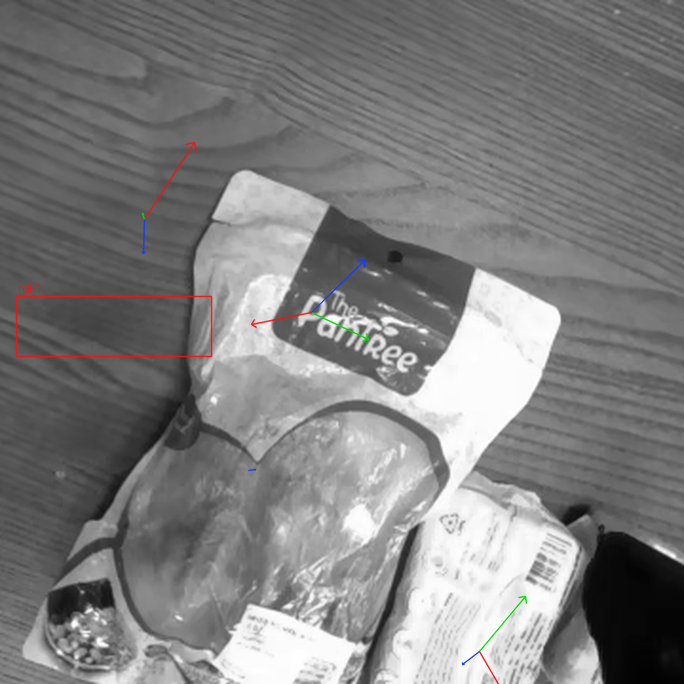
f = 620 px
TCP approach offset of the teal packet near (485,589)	124 mm
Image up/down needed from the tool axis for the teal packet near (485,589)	down
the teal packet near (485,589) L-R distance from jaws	right: 92 mm
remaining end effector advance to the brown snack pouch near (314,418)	136 mm
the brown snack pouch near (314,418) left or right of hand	right
